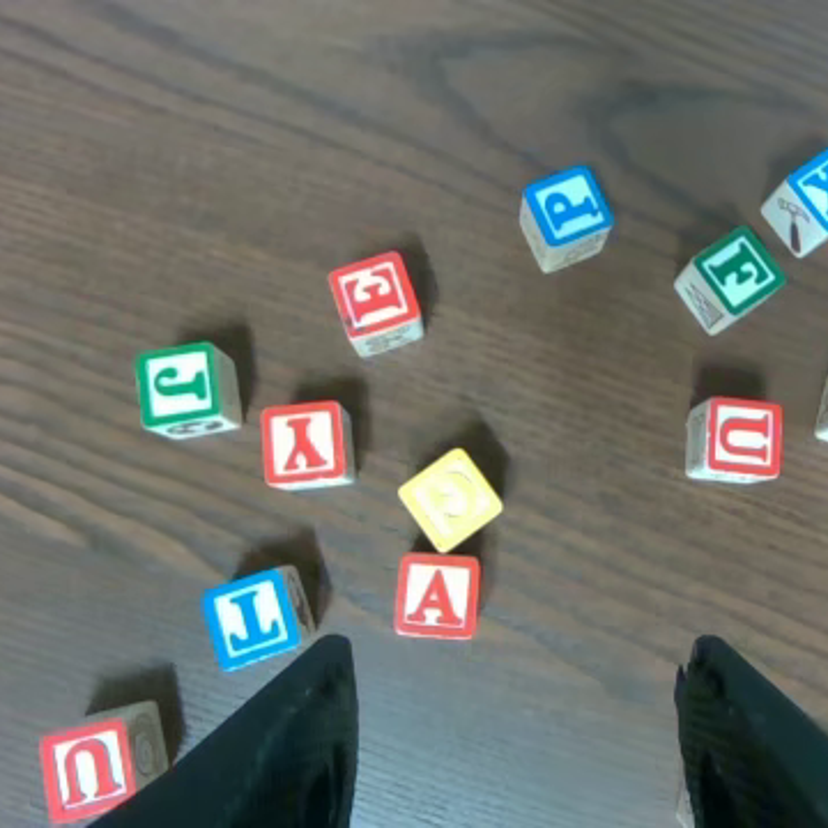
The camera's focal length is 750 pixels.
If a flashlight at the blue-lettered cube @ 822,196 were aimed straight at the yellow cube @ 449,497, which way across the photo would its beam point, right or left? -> left
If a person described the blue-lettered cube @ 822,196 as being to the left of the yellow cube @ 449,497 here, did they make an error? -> yes
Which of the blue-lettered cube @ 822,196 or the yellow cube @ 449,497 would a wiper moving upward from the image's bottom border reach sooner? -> the yellow cube
